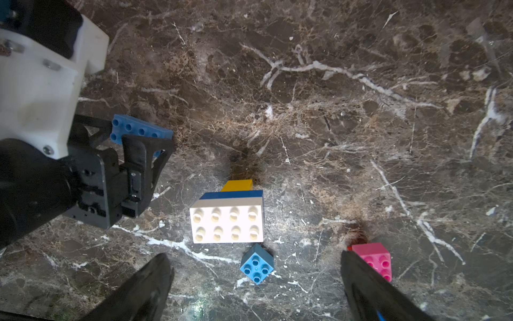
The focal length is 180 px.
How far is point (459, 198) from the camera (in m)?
0.21
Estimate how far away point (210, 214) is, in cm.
15.7
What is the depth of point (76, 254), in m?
0.28
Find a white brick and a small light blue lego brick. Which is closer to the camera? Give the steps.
White brick: pixel (218, 226), depth ≈ 15.8 cm
Small light blue lego brick: pixel (257, 262), depth ≈ 22.7 cm
Depths: 15.8 < 22.7
Answer: white brick
